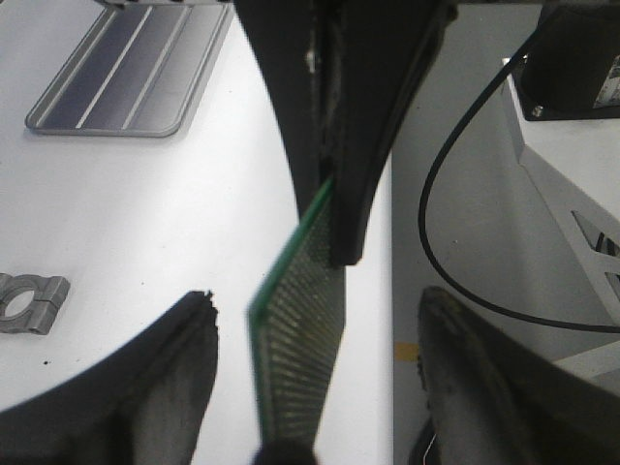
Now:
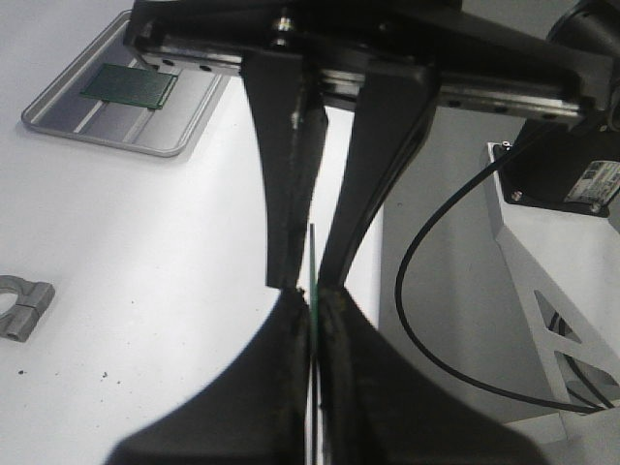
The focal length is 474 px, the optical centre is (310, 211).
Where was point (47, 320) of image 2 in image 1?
[66, 311]
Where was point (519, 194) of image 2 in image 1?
[540, 108]
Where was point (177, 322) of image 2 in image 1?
hidden
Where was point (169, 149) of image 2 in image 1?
[167, 128]
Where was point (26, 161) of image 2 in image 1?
[35, 163]
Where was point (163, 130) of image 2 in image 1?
[159, 110]
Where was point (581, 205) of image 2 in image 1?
[615, 109]
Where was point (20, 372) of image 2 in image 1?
[45, 362]
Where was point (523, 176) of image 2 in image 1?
[542, 87]
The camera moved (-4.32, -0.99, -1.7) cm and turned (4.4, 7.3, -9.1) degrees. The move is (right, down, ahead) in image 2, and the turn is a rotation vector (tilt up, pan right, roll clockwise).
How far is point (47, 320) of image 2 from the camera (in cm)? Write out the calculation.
In image 1: (66, 311)
Lens distortion: small
Corrected for the turn = (66, 311) rotated by (-4.4, -7.3, 9.1) degrees = (-39, 310)
Disparity in x = -39 - 47 = -86 px
Pixels from centre = -39 - 310 = -349 px
Depth = (focal length * move right - pixels from centre * move ahead) / disparity = (474 * (-4.32) - (-349) * (-1.7)) / (-86) = (-2047.68 - 593.3) / (-86) = -2640.98 / (-86) = 30.7 cm
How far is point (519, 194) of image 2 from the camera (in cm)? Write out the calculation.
In image 1: (540, 108)
Lens distortion: small
Corrected for the turn = (540, 108) rotated by (-4.4, -7.3, 9.1) degrees = (477, 180)
Disparity in x = 477 - 519 = -42 px
Pixels from centre = 477 - 310 = 167 px
Depth = (focal length * move right - pixels from centre * move ahead) / disparity = (474 * (-4.32) - 167 * (-1.7)) / (-42) = (-2047.68 - (-283.9)) / (-42) = -1763.78 / (-42) = 42.0 cm
